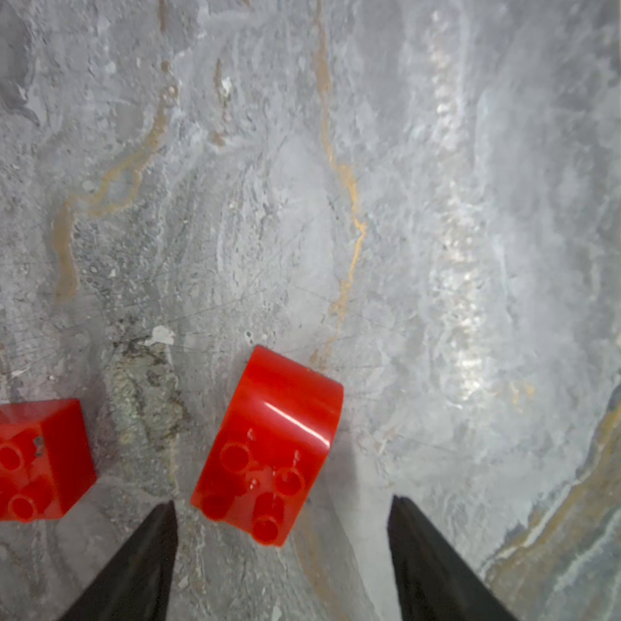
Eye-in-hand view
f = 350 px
How far are the gripper fingertips from the curved red brick? Around 2.0 cm
